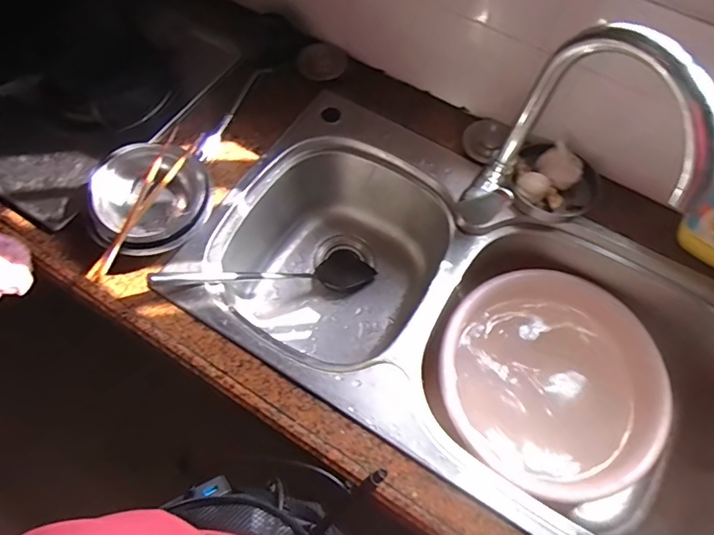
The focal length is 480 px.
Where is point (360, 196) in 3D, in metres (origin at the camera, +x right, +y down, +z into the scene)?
(0.006, -0.118, 0.805)

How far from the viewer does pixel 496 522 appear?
524 mm

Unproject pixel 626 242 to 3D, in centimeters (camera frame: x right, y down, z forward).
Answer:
(37.9, -3.4, 67.9)

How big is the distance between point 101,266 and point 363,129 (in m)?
0.413

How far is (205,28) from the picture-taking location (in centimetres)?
81.8

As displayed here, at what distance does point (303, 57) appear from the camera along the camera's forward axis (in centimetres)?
76.3

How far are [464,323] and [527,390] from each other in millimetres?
137

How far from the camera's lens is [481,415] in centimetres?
72.6

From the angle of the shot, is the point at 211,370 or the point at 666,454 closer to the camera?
the point at 211,370

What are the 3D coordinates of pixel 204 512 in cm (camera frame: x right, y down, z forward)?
(-12.7, 20.3, 40.2)

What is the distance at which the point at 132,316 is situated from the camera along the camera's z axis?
0.616 meters

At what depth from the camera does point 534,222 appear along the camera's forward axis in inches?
27.13

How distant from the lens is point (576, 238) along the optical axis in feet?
2.275

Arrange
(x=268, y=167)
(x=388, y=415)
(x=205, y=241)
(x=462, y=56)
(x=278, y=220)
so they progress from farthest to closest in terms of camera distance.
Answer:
(x=462, y=56) → (x=278, y=220) → (x=268, y=167) → (x=205, y=241) → (x=388, y=415)

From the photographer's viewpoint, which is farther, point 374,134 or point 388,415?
point 374,134

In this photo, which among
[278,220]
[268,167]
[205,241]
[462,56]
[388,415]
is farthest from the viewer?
[462,56]

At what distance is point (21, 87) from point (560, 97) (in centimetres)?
80.9

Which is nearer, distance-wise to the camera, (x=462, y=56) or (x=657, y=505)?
(x=657, y=505)

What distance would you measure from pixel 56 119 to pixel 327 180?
44.0 centimetres

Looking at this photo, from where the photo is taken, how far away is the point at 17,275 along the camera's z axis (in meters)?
0.594

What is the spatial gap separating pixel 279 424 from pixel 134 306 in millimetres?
248

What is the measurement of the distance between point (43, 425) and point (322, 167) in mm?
514

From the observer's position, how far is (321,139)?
72.5 centimetres
